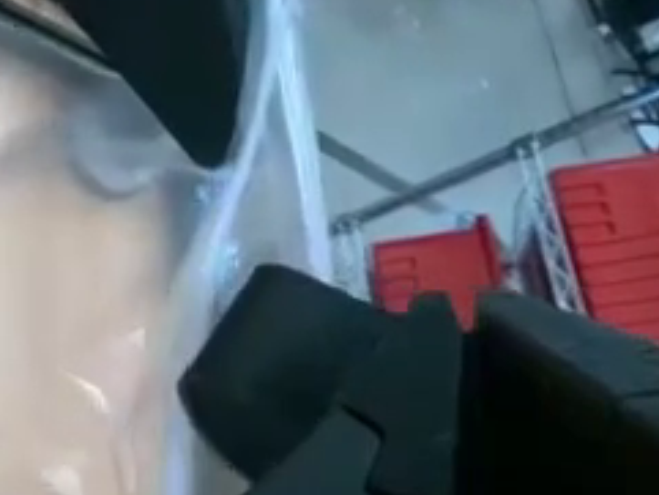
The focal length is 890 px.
distance from the surface at (x=280, y=209) to the surface at (x=88, y=285) is roughly 0.37 m
The surface at (x=280, y=209) has a depth from the camera of 0.15 m.
The distance from the surface at (x=523, y=255) to the surface at (x=157, y=272) is 1.02 m.
The photo places the surface at (x=592, y=477) at a depth of 0.06 m.
Between the surface at (x=138, y=307) and the surface at (x=222, y=67), the lens is nearest to the surface at (x=222, y=67).
Looking through the camera, the surface at (x=523, y=255) is about 1.47 m away.
